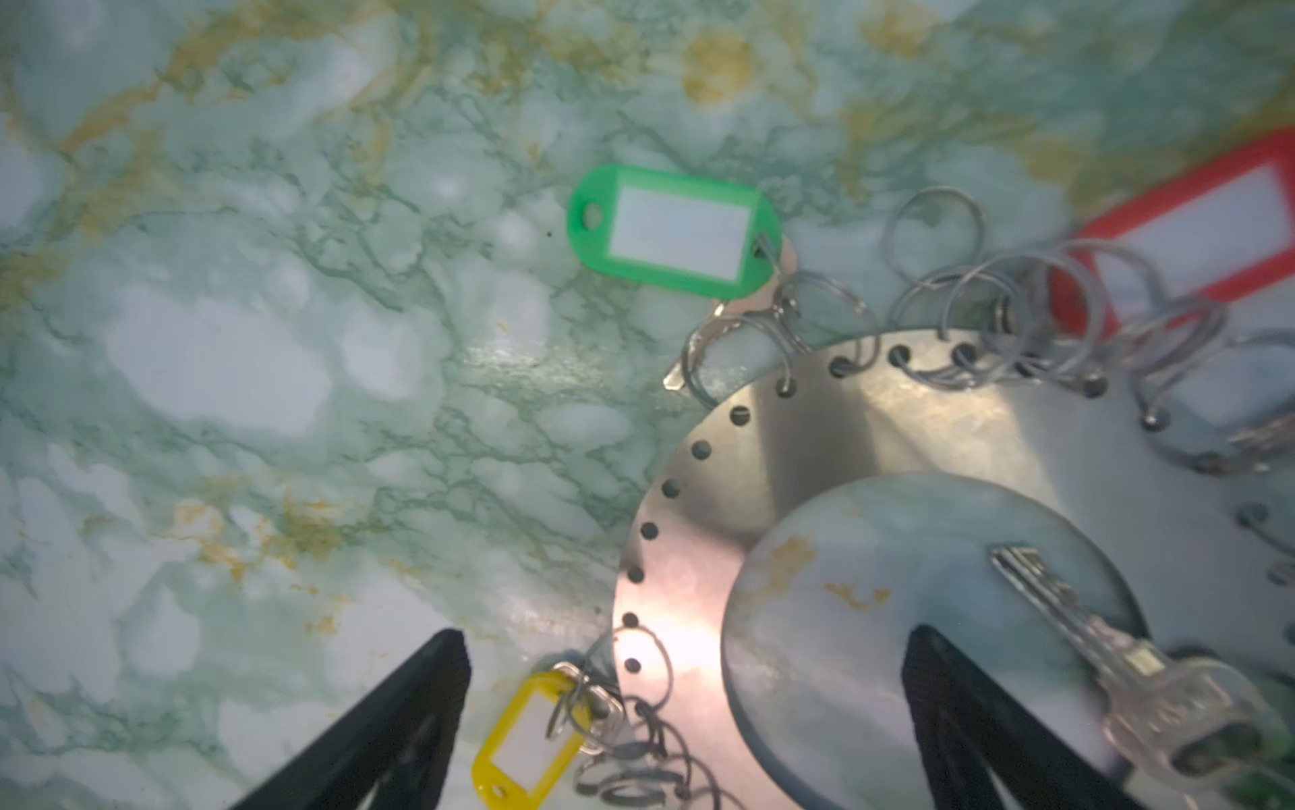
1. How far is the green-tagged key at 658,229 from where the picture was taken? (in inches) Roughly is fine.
4 inches
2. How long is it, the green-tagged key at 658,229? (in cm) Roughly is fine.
4 centimetres
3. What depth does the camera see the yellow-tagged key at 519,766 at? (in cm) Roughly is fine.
13 centimetres
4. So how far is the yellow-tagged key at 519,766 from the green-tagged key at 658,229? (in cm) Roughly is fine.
14 centimetres
